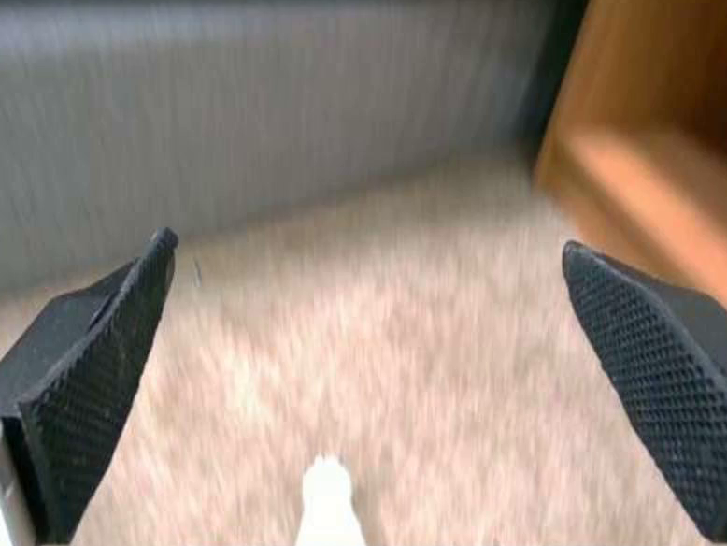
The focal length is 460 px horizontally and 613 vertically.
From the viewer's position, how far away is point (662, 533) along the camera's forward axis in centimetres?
31.6

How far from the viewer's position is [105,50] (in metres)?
0.300

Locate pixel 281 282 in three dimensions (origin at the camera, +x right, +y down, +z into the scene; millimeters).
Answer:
(-75, 7, 405)

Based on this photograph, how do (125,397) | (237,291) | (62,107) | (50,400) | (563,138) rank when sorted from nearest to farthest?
(50,400)
(125,397)
(62,107)
(237,291)
(563,138)

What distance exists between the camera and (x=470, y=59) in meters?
0.503

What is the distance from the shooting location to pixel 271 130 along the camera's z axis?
40.2 cm

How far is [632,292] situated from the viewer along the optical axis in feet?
0.320

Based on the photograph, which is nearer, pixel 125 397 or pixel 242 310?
pixel 125 397

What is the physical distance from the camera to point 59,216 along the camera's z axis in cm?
33.4

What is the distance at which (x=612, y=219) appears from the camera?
489 mm

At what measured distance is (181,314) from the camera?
36.4 centimetres

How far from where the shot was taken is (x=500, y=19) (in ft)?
1.607

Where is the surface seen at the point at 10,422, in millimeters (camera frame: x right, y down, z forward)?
(-53, 17, 65)

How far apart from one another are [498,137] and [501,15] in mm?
147

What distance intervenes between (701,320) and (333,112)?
379 millimetres

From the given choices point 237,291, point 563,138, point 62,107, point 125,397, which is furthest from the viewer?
point 563,138

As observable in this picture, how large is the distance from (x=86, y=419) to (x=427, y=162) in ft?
1.671

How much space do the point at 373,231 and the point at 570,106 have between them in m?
0.252

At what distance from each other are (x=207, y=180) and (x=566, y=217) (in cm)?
39.8

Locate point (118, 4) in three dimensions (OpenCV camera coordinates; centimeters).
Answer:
(-17.1, -14.0, 30.0)

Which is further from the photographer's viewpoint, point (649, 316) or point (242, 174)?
point (242, 174)

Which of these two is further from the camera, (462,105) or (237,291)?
(462,105)

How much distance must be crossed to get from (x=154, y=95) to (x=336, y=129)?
174 millimetres
